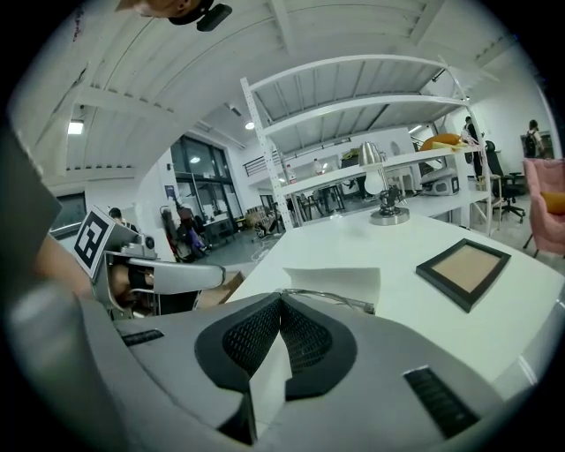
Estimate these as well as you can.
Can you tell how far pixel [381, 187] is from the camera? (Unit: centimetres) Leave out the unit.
27
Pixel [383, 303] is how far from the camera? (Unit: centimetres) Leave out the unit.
15
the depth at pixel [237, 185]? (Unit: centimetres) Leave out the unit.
557
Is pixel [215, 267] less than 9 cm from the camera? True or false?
false
